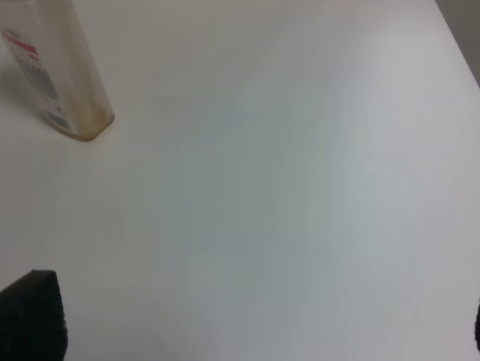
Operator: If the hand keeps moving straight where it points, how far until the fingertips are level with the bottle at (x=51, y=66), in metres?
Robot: 0.266 metres
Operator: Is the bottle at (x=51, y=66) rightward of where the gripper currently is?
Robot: no
